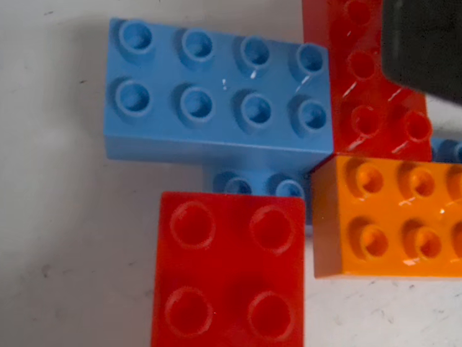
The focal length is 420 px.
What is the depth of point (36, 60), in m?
0.146
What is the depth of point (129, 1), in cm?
15.7
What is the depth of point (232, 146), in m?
0.114
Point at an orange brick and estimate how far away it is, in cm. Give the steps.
Position in the image: (405, 219)
Edge pixels: (426, 276), (427, 163)
Span in pixels = √((427 − 426)² + (276 − 163)²) = 113 px
True span ≈ 3.0 cm
Depth = focal length × true span ÷ span in pixels = 420 × 3.0 ÷ 113 = 11.2 cm
